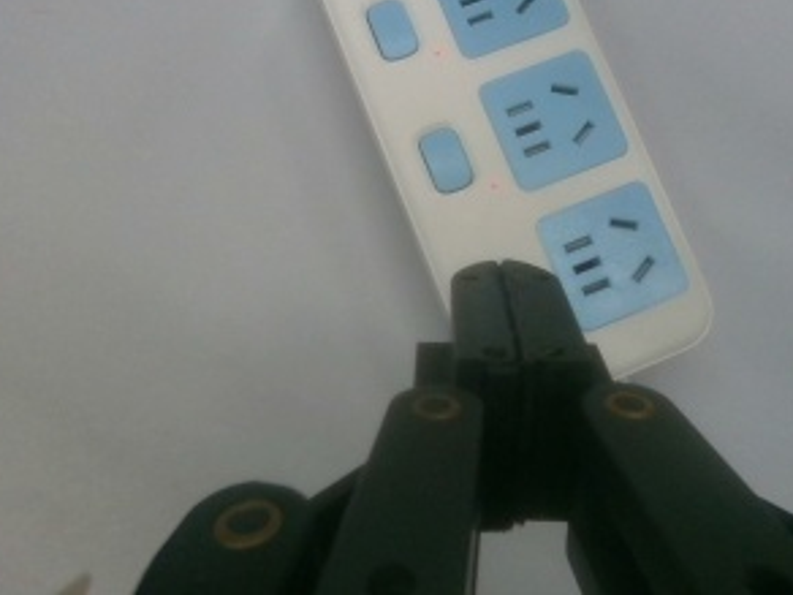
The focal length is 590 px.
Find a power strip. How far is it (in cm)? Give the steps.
Pixel: (517, 161)
Opposite edges: (399, 189), (618, 93)
Size in pixels = sqrt((618 - 399)**2 + (189 - 93)**2) = 239 px
True size ~ 6.9 cm
Distance from the camera = focal length * true size / size in pixels = 590 * 6.9 / 239 = 17.0 cm
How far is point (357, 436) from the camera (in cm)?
18.5
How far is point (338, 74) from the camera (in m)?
0.197
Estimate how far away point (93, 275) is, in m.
0.187
